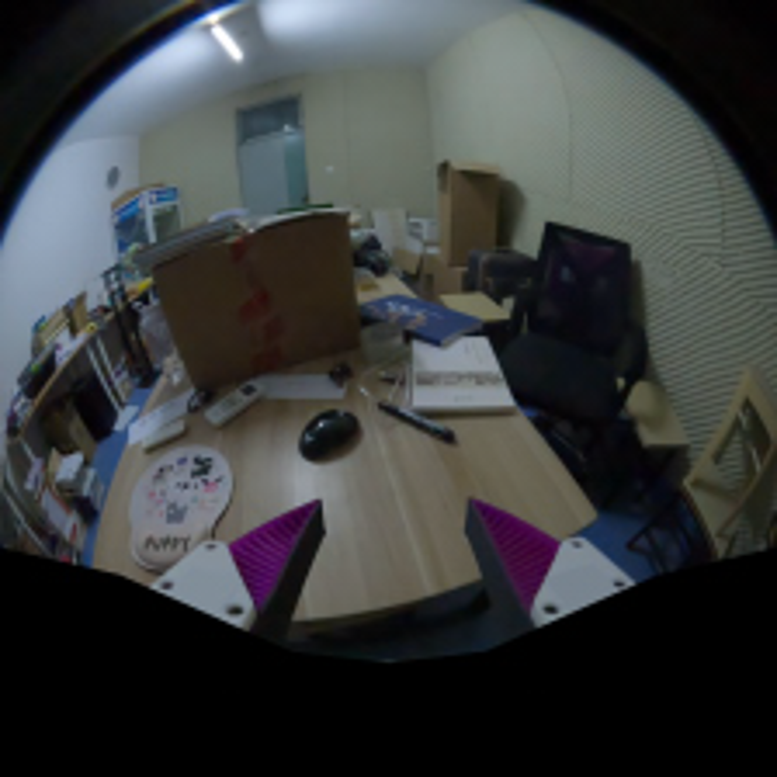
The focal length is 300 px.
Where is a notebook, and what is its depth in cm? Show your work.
Pixel: (466, 376)
Opposite edges: (414, 374), (501, 374)
Size in pixels = 501 - 414 = 87 px
Physical size ~ 16.9 cm
Distance = focal length * physical size / size in pixels = 300 * 16.9 / 87 = 58.3 cm
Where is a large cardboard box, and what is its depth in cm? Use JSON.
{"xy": [272, 296], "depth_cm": 56.1}
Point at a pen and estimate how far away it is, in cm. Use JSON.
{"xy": [407, 417], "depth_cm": 49.1}
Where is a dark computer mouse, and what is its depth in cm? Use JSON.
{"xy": [331, 431], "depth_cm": 45.2}
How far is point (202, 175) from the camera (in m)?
2.559
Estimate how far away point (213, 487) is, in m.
0.396
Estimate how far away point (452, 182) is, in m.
1.751
